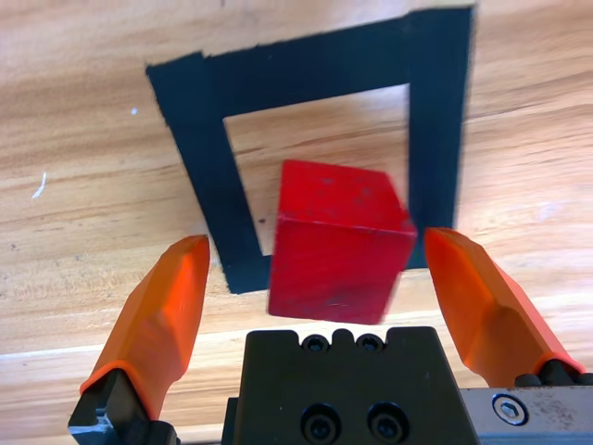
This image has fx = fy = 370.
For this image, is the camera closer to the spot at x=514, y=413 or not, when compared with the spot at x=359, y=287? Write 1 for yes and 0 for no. 1
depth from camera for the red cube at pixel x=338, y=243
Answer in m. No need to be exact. About 0.11 m.
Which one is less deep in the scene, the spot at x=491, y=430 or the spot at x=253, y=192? The spot at x=491, y=430.
